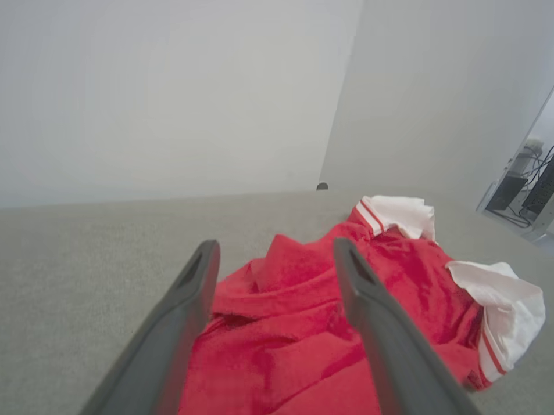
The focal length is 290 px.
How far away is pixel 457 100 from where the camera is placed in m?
0.845

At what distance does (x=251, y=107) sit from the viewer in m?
0.579

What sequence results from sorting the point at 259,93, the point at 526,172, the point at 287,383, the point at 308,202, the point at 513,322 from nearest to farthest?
the point at 287,383
the point at 513,322
the point at 308,202
the point at 259,93
the point at 526,172

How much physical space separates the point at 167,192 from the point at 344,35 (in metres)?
0.495

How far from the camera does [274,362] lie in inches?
7.03

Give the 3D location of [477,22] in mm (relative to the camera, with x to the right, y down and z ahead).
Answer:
(535, -496, 719)

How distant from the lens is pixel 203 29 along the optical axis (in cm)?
47.0

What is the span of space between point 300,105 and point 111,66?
14.28 inches

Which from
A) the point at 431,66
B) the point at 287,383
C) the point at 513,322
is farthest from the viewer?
the point at 431,66

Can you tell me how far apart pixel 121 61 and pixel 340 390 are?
525 mm

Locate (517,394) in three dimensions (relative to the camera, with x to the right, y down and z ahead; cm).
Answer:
(19.9, 15.5, 22.7)

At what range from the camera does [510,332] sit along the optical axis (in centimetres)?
21.8

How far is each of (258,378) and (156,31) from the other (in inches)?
19.88

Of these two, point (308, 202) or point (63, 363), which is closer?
point (63, 363)

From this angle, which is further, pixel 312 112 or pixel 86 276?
pixel 312 112

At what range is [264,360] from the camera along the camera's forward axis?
18.4 centimetres

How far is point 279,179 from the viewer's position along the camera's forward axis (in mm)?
703

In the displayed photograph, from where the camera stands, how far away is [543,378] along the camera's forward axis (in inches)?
9.60

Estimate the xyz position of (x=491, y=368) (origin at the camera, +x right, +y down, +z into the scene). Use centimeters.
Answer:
(16.3, 12.3, 21.2)

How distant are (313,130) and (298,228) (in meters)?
0.374

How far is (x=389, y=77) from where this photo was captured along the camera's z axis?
0.711m

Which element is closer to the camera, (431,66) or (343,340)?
(343,340)

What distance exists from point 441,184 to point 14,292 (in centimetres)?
116.1
